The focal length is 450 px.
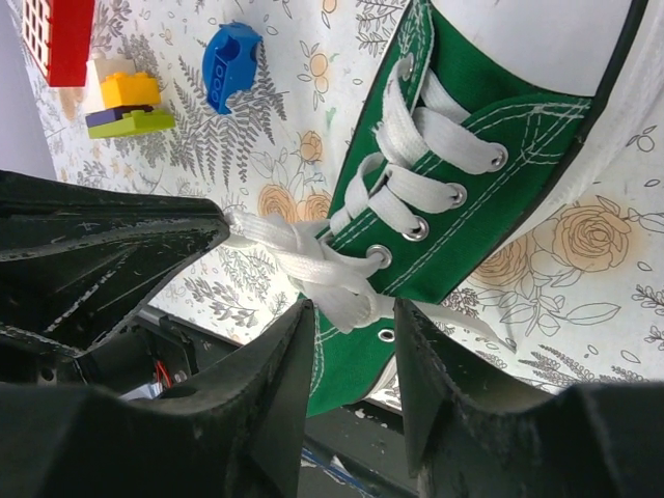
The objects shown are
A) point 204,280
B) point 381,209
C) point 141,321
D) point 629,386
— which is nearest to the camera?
point 629,386

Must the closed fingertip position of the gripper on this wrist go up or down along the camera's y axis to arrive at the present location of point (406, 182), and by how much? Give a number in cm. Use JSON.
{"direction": "up", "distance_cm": 4.2}

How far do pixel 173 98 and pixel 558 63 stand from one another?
30.1cm

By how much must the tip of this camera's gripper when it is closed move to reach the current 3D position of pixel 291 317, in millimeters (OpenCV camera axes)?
(-19, -1, -24)

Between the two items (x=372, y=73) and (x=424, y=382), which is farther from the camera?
(x=372, y=73)

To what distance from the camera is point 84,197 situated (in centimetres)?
17.4

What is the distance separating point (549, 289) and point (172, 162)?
309 millimetres

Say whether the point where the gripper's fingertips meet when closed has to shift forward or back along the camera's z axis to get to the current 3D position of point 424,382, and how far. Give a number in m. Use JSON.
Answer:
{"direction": "back", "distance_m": 0.059}

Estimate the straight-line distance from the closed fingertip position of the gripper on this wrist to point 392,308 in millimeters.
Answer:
25

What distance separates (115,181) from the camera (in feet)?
1.568

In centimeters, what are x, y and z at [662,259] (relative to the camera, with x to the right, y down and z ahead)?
(11.5, 0.4, 14.9)

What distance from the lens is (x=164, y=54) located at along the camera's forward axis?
34.3 cm

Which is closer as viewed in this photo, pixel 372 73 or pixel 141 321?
pixel 372 73

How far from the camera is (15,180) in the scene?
0.550 ft

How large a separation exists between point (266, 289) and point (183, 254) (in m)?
0.140

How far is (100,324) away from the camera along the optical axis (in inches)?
7.67

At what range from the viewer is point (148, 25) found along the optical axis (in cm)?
34.7

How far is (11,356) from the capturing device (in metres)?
0.179

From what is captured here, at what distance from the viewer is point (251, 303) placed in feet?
1.147

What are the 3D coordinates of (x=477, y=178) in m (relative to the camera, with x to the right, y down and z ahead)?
(0.047, -0.022, 0.141)

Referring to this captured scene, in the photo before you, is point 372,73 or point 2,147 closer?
point 372,73

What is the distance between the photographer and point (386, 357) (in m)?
0.208

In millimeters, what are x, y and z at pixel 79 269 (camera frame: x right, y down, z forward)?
(-98, 8, 179)

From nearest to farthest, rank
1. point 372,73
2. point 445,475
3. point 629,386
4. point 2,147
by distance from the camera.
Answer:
point 629,386 → point 445,475 → point 372,73 → point 2,147

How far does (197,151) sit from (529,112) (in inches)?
10.79

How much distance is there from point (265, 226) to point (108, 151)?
0.373 metres

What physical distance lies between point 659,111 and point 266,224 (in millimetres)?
138
